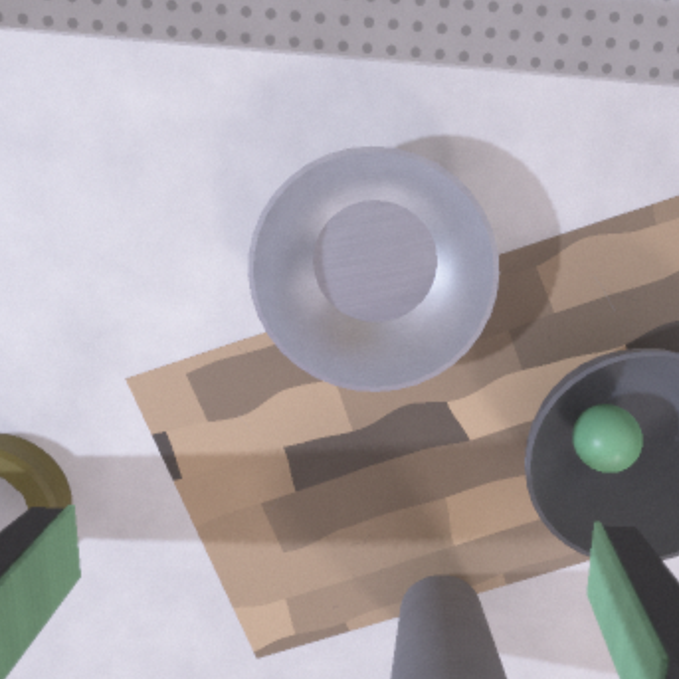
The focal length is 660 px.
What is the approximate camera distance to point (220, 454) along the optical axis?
1.432ft

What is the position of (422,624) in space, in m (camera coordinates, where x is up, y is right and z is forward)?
(-0.171, 0.051, 0.409)

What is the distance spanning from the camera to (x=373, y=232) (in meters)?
0.380

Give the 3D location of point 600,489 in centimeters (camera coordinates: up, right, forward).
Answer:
(-9.5, 16.5, 41.3)

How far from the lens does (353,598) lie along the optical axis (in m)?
0.464

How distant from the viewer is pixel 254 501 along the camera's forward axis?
0.446 meters

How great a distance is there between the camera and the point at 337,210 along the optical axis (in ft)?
1.236

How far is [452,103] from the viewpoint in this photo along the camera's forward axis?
35.8 centimetres

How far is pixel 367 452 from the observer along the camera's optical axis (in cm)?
42.9

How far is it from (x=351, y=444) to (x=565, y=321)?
0.506 ft

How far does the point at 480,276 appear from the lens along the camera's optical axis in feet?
1.183

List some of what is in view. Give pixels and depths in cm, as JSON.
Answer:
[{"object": "bowl", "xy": [373, 268], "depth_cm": 38.7}, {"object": "ball", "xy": [606, 438], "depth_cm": 36.8}]
